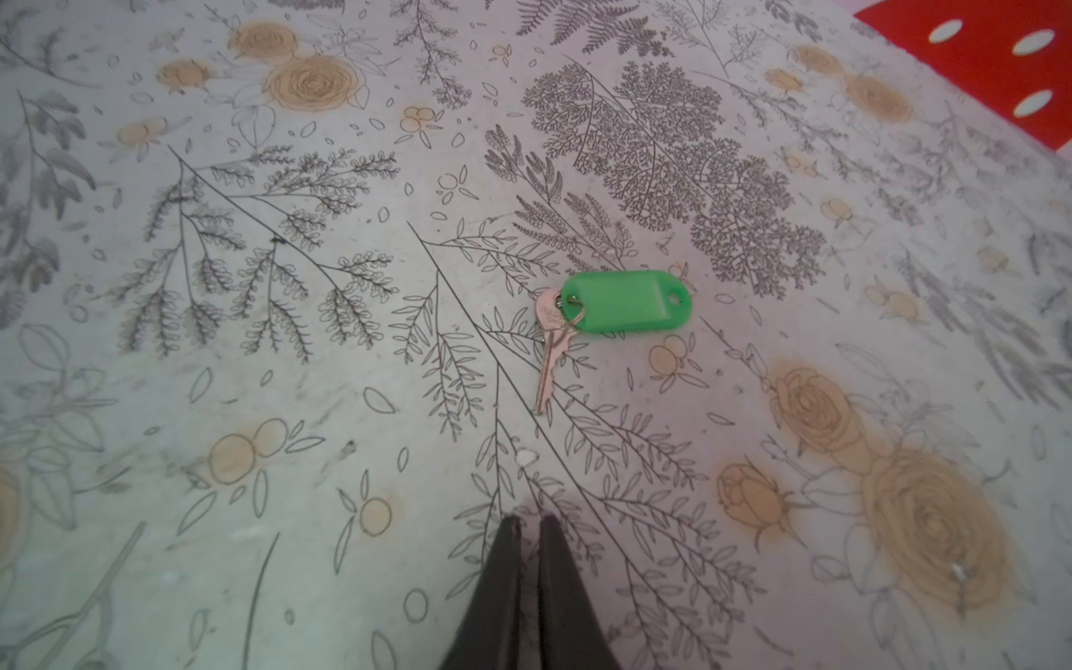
Measured along its longest side, the bright green plastic tag is about 5 cm.
From the image, the width of the bright green plastic tag is estimated at 2 cm.
In camera coordinates, the bright green plastic tag has a depth of 13 cm.
